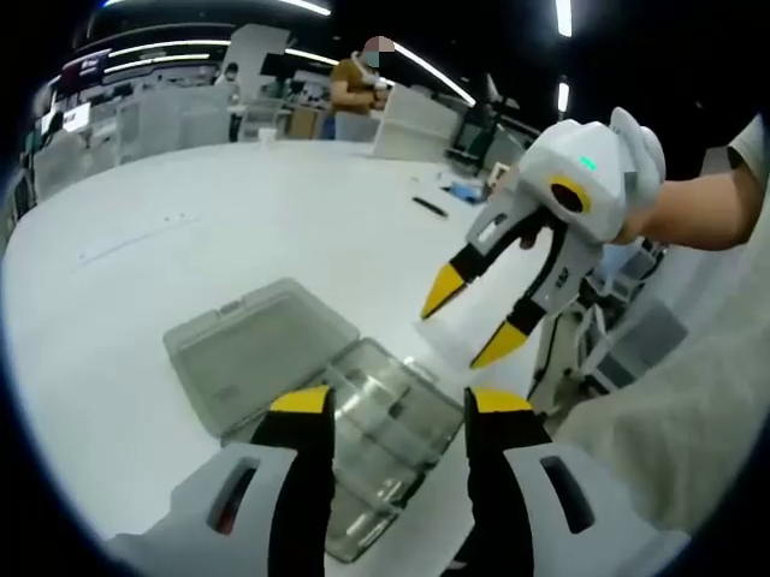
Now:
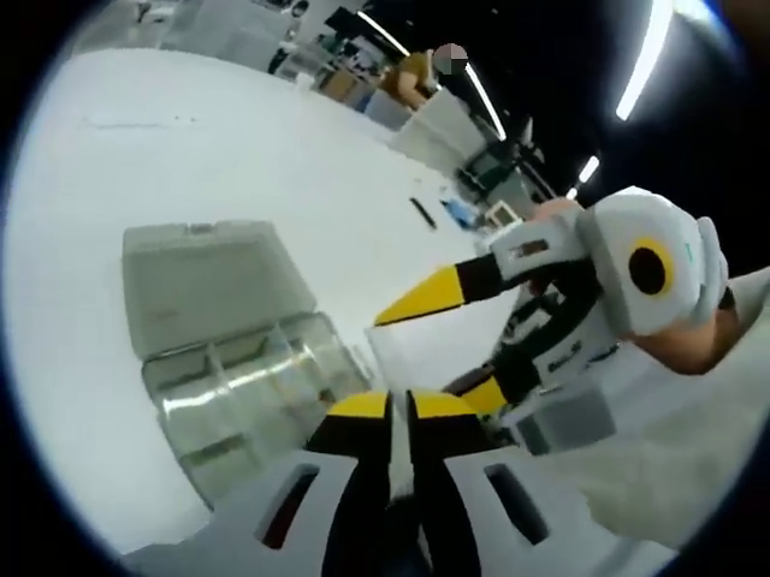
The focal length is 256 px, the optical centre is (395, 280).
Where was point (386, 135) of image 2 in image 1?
[365, 150]
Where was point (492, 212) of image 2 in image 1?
[493, 176]
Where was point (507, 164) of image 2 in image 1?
[487, 126]
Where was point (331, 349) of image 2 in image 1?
[392, 370]
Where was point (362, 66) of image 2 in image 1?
[315, 97]
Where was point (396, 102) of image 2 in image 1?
[359, 115]
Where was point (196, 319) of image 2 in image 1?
[256, 386]
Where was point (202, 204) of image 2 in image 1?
[223, 286]
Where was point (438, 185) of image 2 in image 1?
[434, 174]
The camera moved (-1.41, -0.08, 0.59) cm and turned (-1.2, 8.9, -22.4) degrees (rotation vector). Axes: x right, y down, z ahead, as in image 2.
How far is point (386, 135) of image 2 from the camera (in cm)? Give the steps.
Same point in image 1: (365, 150)
Lens distortion: too large to triangulate
Depth by eye ≈ 115.8 cm
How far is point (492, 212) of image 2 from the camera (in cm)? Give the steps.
Same point in image 1: (493, 176)
Lens distortion: too large to triangulate
Depth by eye ≈ 119.0 cm
